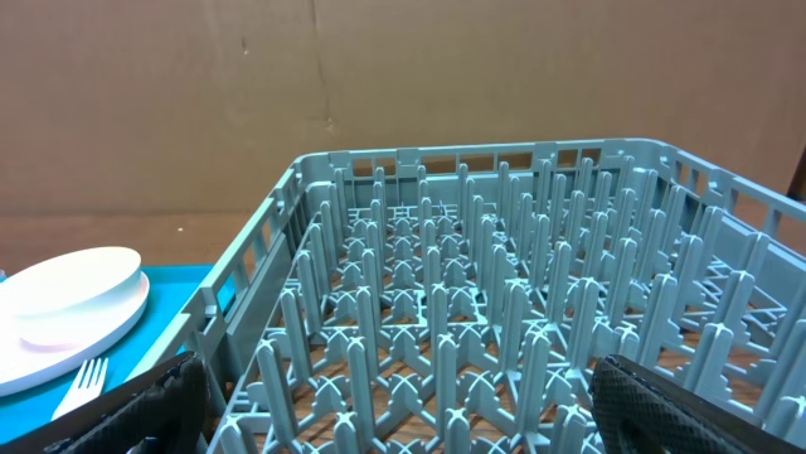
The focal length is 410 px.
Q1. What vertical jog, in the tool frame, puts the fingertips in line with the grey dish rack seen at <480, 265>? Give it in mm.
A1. down: 138

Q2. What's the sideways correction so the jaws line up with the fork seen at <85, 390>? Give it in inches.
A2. left: 9.8

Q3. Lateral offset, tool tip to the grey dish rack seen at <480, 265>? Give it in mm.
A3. right: 80

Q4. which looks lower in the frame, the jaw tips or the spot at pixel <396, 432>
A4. the spot at pixel <396, 432>

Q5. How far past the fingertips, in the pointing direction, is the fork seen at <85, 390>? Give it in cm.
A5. 16.2

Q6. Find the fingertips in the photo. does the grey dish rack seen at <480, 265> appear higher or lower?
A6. higher

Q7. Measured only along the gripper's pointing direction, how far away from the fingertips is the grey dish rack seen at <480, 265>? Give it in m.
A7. 0.288

